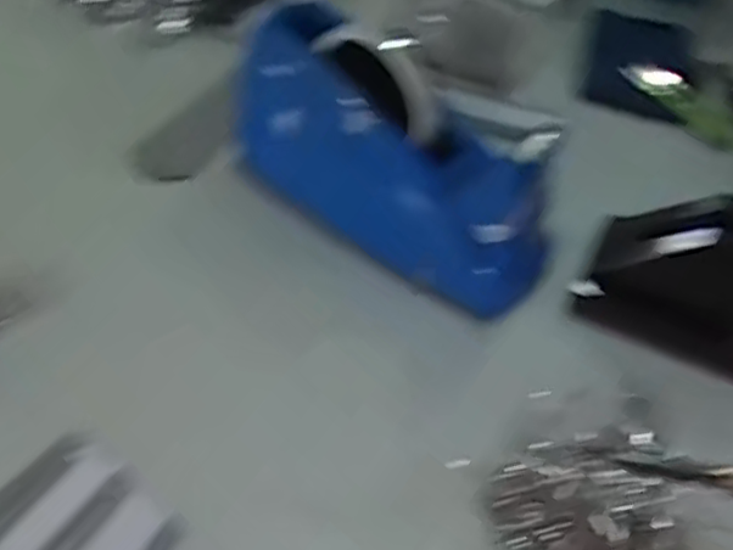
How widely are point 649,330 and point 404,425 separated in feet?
0.548

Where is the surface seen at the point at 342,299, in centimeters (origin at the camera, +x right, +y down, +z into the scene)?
(-1.5, 1.6, 52.7)

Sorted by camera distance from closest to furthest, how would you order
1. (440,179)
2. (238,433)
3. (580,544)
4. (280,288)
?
(580,544) < (440,179) < (280,288) < (238,433)

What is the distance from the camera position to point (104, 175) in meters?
0.595

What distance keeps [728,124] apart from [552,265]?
214mm

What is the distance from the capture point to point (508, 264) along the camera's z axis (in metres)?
0.459

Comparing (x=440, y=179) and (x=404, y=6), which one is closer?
(x=440, y=179)

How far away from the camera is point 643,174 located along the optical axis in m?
0.714

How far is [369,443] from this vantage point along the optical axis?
558 millimetres

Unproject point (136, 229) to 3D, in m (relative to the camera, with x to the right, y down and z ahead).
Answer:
(-0.166, -0.033, 0.597)

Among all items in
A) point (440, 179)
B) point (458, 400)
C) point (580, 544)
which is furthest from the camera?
point (458, 400)

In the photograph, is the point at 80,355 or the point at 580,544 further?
the point at 80,355

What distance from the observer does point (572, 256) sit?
46.9 centimetres

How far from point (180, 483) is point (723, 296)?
0.411m

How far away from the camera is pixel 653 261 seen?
17.86 inches

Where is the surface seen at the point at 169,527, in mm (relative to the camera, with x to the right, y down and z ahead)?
(-90, 115, 378)

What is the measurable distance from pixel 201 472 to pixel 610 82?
434 mm

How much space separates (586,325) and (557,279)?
3.1cm

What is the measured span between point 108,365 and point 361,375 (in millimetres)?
215

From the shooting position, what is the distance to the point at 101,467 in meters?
0.393

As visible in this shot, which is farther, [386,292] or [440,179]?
[386,292]

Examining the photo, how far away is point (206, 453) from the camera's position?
62.3 cm

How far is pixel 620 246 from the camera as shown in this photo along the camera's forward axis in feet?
1.515
